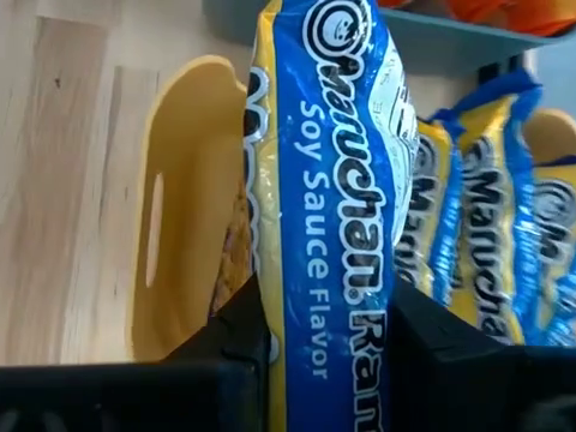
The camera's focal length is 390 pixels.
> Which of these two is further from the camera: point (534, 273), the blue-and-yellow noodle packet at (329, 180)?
point (534, 273)
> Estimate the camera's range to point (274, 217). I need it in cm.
around 7.0cm
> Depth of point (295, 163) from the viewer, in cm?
around 7.1cm
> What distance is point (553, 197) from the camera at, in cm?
around 15.9cm
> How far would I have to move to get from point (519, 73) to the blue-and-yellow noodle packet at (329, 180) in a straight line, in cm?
around 12.6cm
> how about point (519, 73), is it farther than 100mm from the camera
yes
